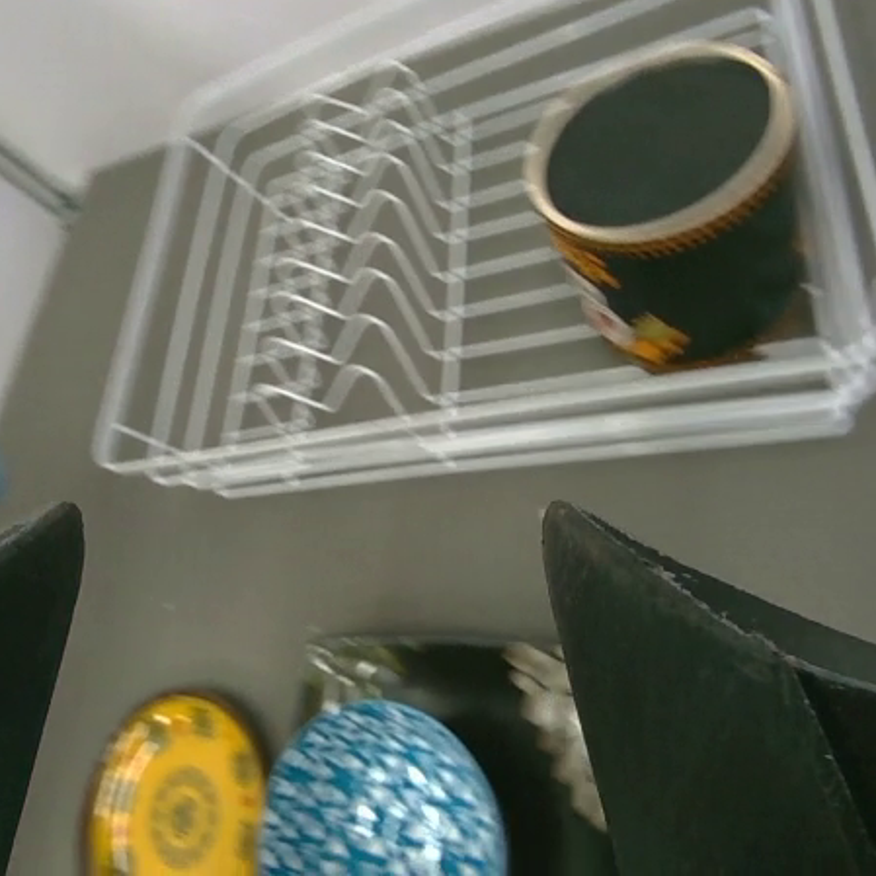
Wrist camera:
Prompt: How far do I need to slide sideways to line up with the rack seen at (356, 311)?
Response: Right by 2.2 centimetres.

Prompt: How far must you still advance to be level with the rack?
Response: 33.3 centimetres.

Prompt: Relative to the gripper, how far over to the left or right is the yellow plate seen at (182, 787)?
Response: Left by 8.8 centimetres.

Prompt: Determine the axial distance between the fingertips and the blue mosaic bowl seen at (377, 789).
Response: 1.0 centimetres.

Prompt: Estimate how far the blue mosaic bowl sits to the left or right of the gripper tips.
Response: Right by 2.4 centimetres.

